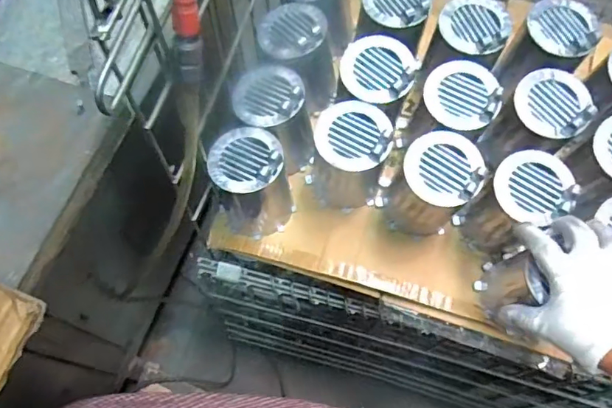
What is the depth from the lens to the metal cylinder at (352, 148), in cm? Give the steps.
Opposite edges: (352, 100), (352, 209)
True size across the line of sight ≈ 13.2 cm
Size in the image = 209 − 100 = 109 px
Focal length ≈ 500 px
Depth = focal length × true size / size in the image = 500 × 13.2 / 109 = 60.6 cm
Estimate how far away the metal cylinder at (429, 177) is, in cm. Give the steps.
Opposite edges: (458, 133), (411, 234)
True size across the line of sight ≈ 13.3 cm
Size in the image = √((458 − 411)² + (234 − 133)²) = 111 px
Depth = focal length × true size / size in the image = 500 × 13.3 / 111 = 59.9 cm
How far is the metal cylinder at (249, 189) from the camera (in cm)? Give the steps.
Opposite edges: (249, 126), (249, 236)
True size across the line of sight ≈ 13.5 cm
Size in the image = 236 − 126 = 110 px
Depth = focal length × true size / size in the image = 500 × 13.5 / 110 = 61.4 cm
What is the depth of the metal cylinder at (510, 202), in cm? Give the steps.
Opposite edges: (459, 232), (570, 170)
True size across the line of sight ≈ 15.1 cm
Size in the image = √((570 − 459)² + (232 − 170)²) = 127 px
Depth = focal length × true size / size in the image = 500 × 15.1 / 127 = 59.4 cm
